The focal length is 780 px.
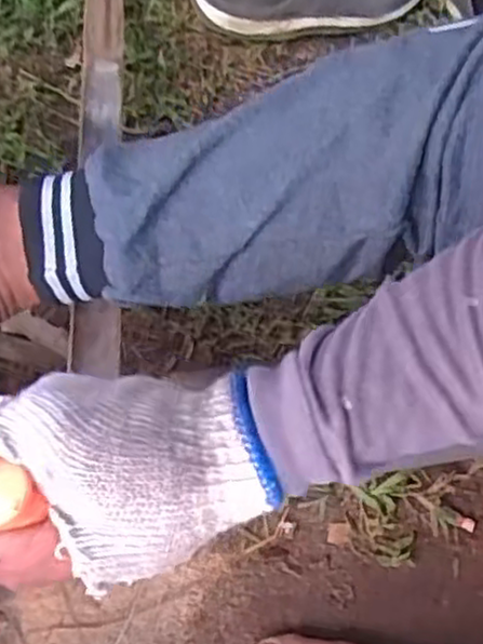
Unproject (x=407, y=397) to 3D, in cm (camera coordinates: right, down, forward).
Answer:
(6.8, 3.1, 30.9)

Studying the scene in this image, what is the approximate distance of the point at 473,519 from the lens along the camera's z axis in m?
0.624

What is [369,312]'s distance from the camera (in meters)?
0.333

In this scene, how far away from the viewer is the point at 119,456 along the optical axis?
0.306 m

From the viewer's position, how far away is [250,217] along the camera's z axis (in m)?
0.494

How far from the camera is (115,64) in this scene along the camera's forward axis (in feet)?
2.519

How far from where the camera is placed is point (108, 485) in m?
0.304

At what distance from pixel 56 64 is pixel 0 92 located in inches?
2.52

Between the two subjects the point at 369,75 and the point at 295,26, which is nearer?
the point at 369,75

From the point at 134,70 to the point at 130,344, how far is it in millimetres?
302

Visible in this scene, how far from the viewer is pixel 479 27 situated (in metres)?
0.466

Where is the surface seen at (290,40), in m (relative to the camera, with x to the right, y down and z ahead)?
(0.055, -0.295, 0.845)

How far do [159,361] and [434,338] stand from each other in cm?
42.8

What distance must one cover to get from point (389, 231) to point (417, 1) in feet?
1.669

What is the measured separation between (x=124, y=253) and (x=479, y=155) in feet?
0.735

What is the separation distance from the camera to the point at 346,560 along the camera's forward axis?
62.2 cm

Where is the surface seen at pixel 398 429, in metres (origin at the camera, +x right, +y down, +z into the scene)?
(0.065, 0.045, 0.314)

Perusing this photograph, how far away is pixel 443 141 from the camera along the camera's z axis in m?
0.456

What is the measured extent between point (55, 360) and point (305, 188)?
314mm
